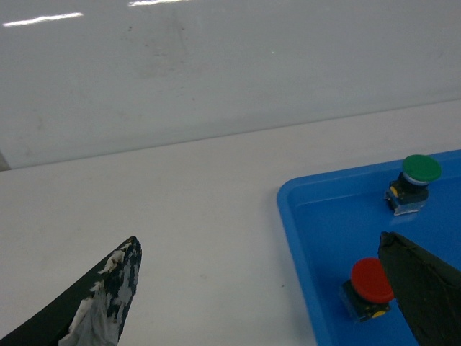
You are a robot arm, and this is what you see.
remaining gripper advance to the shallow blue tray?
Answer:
0.218 m
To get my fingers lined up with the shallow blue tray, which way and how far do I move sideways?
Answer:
Right: 0.116 m
